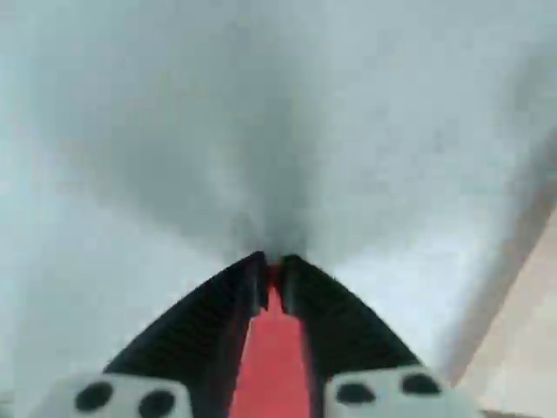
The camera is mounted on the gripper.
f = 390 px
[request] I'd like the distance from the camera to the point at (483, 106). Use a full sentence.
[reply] In camera coordinates, the point at (483, 106) has a depth of 9.7 cm.
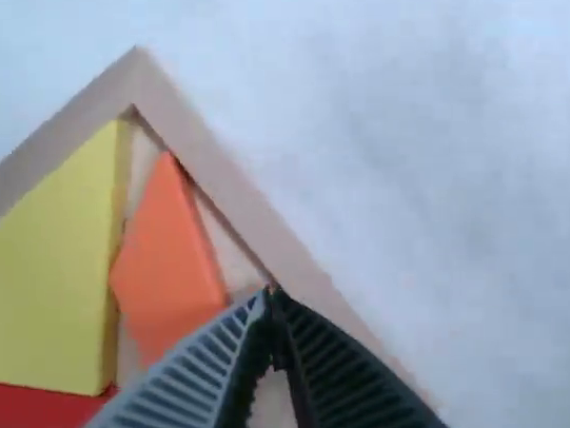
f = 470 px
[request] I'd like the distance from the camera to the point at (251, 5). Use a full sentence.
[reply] In camera coordinates, the point at (251, 5) has a depth of 11.1 cm.
